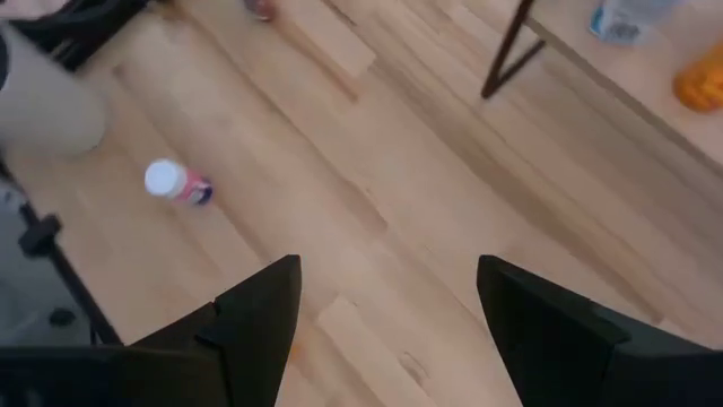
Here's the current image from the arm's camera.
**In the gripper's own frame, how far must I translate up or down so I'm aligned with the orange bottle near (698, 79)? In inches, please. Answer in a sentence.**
In the gripper's own frame, the vertical correction needed to align with the orange bottle near (698, 79) is 2.0 inches up.

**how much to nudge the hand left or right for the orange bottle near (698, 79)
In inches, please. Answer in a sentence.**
I need to move sideways to line up with the orange bottle near (698, 79), and the move is 8.5 inches right.

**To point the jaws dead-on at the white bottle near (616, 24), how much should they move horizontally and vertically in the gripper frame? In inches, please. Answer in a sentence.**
The in-plane displacement from the gripper axis to the white bottle near (616, 24) amounts to 6.6 inches right and 3.4 inches up.

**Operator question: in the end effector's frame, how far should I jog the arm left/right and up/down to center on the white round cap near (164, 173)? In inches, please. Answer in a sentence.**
In the tool frame, pointing the fingers straight at the white round cap near (164, 173) calls for a shift of 8.5 inches left and 1.8 inches down.

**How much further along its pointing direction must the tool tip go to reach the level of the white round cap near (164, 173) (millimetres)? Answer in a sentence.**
The approach-axis offset between the TCP and the white round cap near (164, 173) is 275 millimetres.

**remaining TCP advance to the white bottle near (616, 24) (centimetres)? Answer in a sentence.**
Along where the gripper points, the separation between its tips and the white bottle near (616, 24) is 18.5 centimetres.

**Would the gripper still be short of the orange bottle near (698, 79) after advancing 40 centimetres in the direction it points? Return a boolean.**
False

